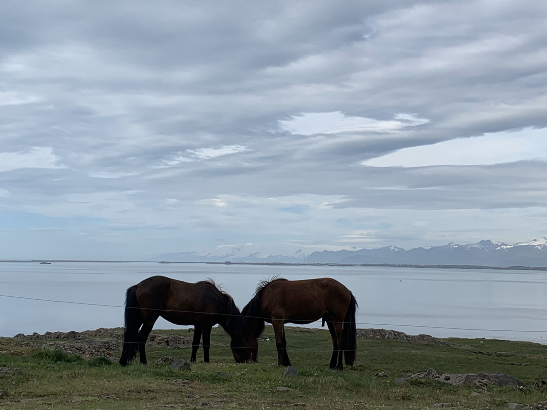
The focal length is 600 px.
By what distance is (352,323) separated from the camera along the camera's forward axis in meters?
15.5

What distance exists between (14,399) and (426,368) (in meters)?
11.0

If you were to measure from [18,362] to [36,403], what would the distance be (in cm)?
387

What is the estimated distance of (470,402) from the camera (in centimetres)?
1074

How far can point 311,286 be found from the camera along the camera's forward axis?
50.7 feet

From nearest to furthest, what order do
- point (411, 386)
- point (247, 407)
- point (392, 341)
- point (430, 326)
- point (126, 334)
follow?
point (247, 407)
point (411, 386)
point (126, 334)
point (392, 341)
point (430, 326)

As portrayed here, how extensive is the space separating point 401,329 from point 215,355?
86.5ft

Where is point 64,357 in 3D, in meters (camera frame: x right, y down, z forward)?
(-5.11, 3.74, 14.66)

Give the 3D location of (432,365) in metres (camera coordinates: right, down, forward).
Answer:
(4.70, 4.76, 17.50)

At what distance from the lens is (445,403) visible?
410 inches

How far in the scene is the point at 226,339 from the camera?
79.5ft

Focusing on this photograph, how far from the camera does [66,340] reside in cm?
2113

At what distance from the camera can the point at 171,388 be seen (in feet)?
37.3

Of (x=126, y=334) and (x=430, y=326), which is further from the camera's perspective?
(x=430, y=326)

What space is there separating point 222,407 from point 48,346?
9.45 meters

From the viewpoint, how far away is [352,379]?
12693mm

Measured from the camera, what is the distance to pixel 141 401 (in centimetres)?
1022

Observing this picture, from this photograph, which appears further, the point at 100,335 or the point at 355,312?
the point at 100,335

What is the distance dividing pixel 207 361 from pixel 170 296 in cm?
202

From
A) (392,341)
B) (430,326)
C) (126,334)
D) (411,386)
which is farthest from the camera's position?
(430,326)

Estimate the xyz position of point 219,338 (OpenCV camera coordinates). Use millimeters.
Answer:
(-2209, 5500, 24609)

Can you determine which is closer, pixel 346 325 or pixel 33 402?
pixel 33 402

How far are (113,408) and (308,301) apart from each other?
6.83 metres
